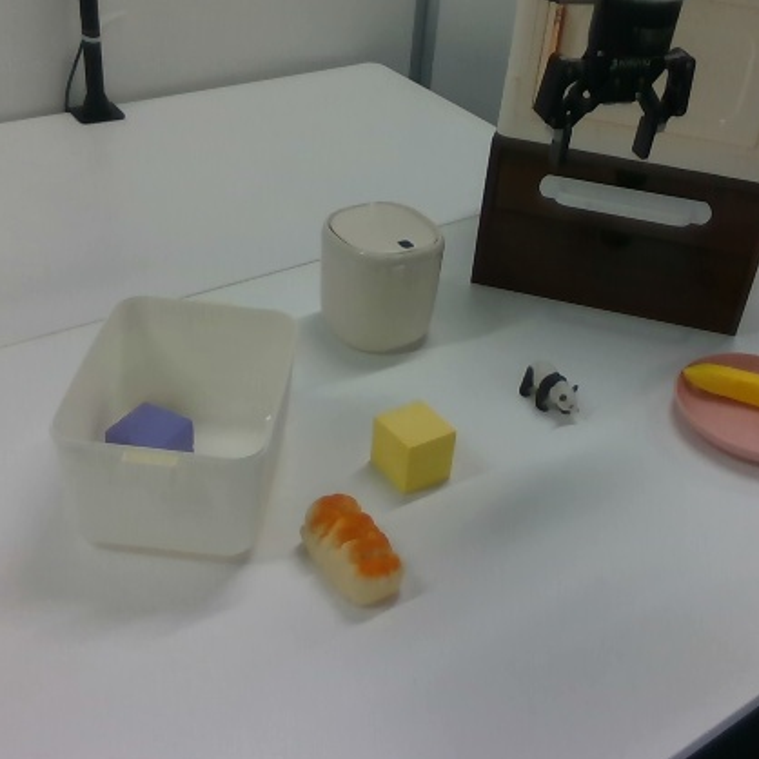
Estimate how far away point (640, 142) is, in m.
1.088
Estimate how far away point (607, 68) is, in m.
1.004
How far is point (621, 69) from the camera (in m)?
1.010
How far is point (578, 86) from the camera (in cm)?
103.4
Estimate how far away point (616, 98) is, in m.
1.028
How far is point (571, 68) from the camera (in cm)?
98.9
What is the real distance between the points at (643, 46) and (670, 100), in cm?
11.1
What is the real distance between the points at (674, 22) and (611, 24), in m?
0.057
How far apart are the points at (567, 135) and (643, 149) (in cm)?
9.5
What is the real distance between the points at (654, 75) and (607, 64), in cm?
5.4
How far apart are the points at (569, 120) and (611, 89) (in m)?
0.046
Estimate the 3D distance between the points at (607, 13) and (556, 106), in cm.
9.2
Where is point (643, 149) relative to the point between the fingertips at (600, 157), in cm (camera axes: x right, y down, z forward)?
4.4, -0.8, 0.5
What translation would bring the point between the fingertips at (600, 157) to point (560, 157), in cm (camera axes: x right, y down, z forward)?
-4.2, 0.4, -2.5
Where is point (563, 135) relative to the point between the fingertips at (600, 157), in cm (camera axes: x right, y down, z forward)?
-4.1, -1.4, -3.8
